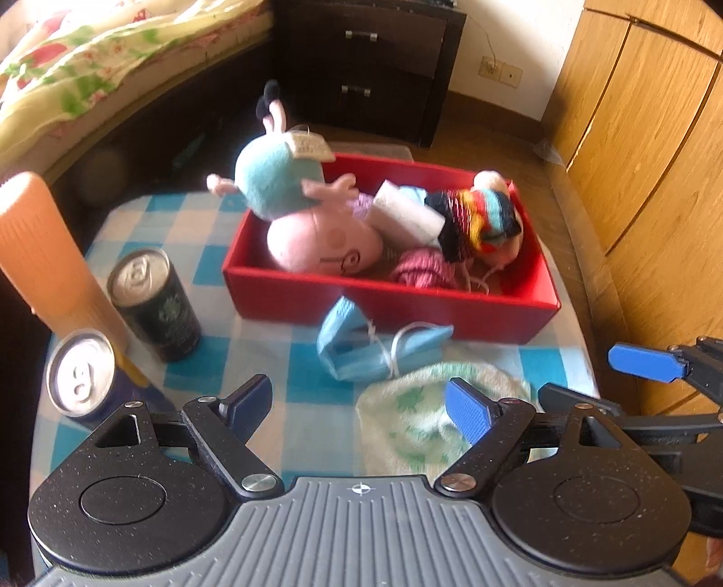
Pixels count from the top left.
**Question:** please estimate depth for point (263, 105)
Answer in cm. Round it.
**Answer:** 25 centimetres

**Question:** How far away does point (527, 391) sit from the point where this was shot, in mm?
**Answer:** 282 millimetres

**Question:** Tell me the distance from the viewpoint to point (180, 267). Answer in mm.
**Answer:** 320 millimetres

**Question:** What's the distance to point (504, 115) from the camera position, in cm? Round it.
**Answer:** 114 centimetres

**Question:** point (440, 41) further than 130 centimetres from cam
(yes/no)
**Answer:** No

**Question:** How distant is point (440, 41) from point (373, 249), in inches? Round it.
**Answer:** 32 inches

